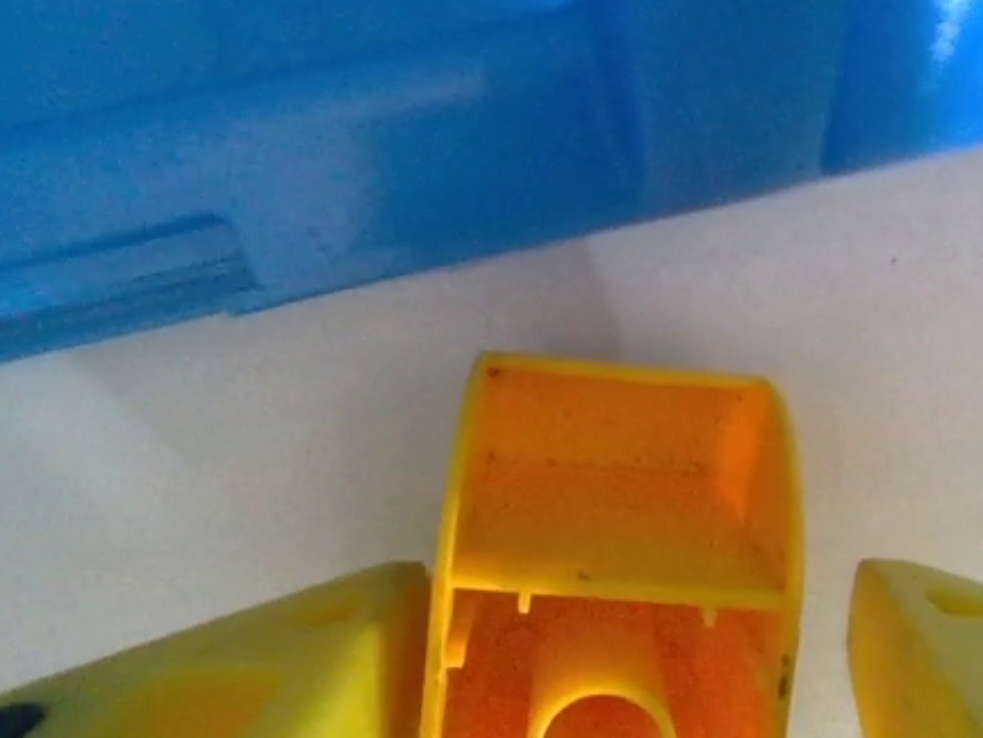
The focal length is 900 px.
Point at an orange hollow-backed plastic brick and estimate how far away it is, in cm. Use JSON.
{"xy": [613, 622], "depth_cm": 8.2}
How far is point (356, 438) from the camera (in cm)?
11.4
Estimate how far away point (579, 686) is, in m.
0.076
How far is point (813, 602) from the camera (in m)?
0.120
